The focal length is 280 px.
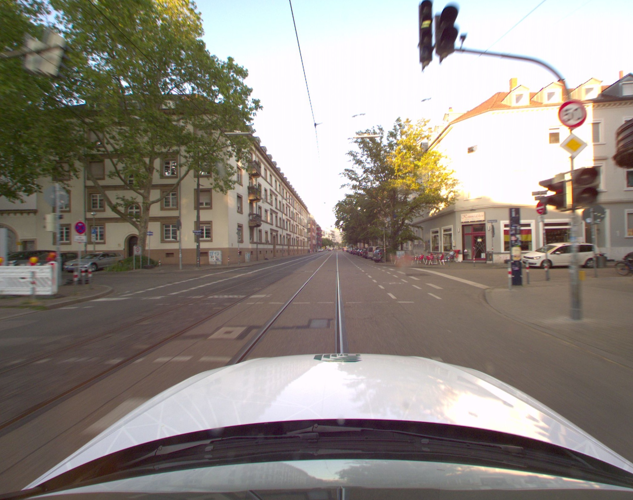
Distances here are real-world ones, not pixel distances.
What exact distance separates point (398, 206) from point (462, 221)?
5595 mm

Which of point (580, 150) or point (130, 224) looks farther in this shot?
point (130, 224)

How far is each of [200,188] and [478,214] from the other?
992 inches

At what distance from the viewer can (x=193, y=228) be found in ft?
94.0

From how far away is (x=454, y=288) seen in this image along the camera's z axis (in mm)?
10267

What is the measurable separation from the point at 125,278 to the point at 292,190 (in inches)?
2048

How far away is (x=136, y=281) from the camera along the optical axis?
1554 cm

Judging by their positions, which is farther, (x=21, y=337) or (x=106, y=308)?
(x=106, y=308)

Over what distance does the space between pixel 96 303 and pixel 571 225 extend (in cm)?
2914

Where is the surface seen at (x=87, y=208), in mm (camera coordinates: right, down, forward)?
(-22376, -4098, 29394)

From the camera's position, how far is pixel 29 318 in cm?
764

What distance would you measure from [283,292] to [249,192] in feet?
88.9

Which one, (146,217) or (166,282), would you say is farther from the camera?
(146,217)

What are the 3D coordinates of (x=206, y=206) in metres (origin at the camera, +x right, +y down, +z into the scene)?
(-10.76, -4.22, 28.77)

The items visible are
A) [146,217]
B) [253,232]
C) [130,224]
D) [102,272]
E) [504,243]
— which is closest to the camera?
[102,272]

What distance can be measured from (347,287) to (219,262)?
20029 mm

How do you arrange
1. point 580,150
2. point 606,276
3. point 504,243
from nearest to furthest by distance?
point 580,150 < point 606,276 < point 504,243

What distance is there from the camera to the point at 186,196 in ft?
94.1

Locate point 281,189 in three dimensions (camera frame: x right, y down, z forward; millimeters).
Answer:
(-6692, -11560, 55436)

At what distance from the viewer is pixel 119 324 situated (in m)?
6.38

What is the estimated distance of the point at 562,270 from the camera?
15.2m

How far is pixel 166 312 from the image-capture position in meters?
7.56

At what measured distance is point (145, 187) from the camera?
2430cm
